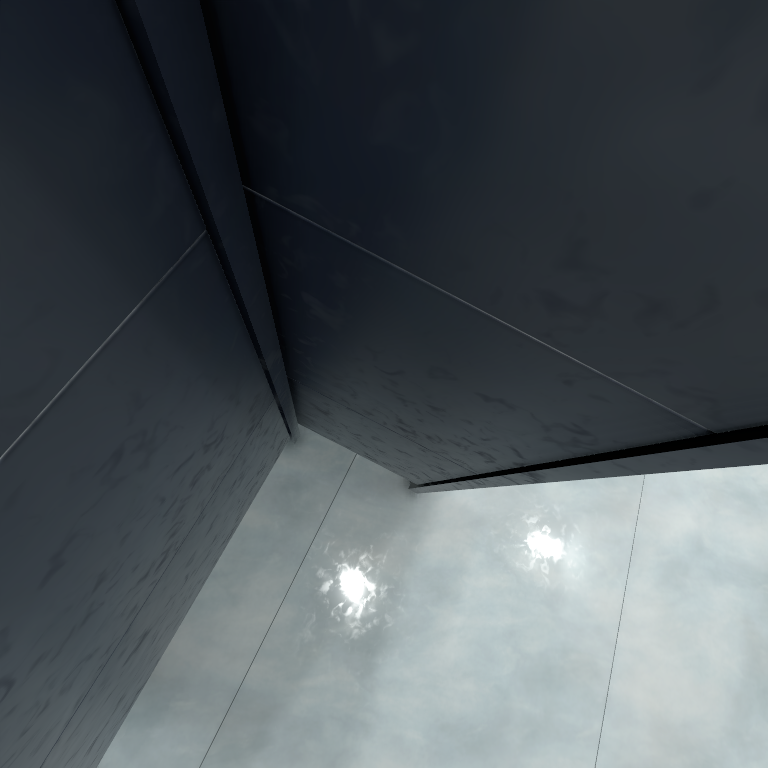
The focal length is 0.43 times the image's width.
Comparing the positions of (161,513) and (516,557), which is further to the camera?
(516,557)

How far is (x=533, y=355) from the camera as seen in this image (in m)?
0.254

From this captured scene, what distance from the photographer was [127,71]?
0.437 feet

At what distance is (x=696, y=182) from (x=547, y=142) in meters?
0.054

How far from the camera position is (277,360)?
462 millimetres

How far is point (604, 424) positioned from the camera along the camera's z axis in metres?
0.291

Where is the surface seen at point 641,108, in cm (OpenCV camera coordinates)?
(8.5, -9.1, 11.7)

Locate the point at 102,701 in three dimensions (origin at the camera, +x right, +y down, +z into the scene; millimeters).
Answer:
(-398, 448, 498)

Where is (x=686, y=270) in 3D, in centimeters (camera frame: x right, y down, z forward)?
(13.3, -5.0, 15.5)

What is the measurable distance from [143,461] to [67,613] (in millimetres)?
141

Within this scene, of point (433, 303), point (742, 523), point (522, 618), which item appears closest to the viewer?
point (433, 303)

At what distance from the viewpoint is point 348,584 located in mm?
926

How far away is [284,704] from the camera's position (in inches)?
32.45

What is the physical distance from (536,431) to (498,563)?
82.2cm

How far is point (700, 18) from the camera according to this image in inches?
3.79

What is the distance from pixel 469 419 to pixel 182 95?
0.356 m

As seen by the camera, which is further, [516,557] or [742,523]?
[742,523]

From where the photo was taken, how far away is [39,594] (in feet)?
0.787

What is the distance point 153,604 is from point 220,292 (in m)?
0.492

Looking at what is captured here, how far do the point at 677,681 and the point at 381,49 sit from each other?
1542mm

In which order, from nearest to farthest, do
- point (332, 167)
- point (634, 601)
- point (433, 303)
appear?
1. point (332, 167)
2. point (433, 303)
3. point (634, 601)

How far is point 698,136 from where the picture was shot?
0.382 feet
